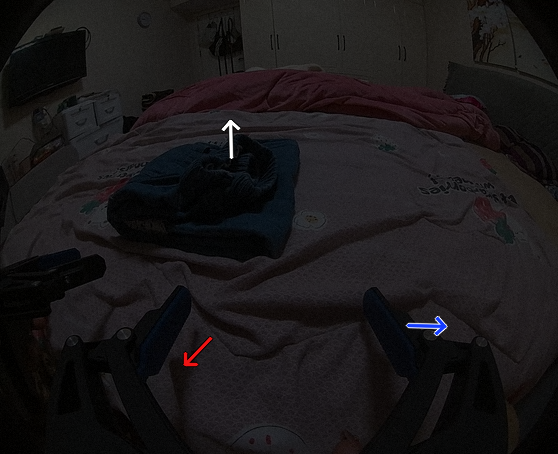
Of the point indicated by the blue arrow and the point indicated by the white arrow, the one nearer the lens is the point indicated by the blue arrow.
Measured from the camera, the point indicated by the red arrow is 3.9 in away.
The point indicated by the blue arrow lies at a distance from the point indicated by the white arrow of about 23.8 in.
